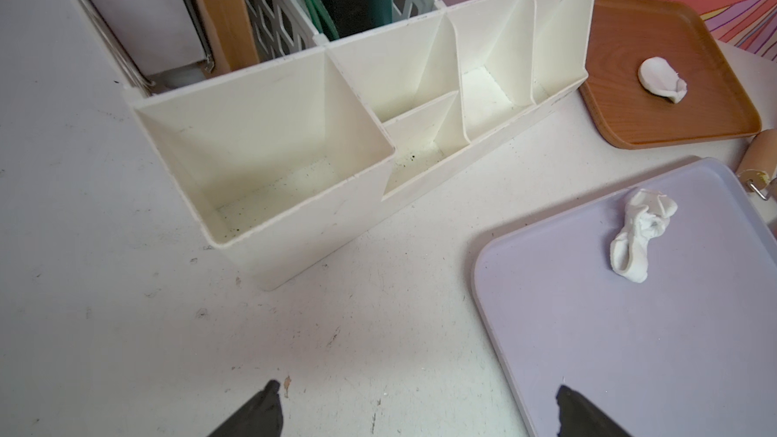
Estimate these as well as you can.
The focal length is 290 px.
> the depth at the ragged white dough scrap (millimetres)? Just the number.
270
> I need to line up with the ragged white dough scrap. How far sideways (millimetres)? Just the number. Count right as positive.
206
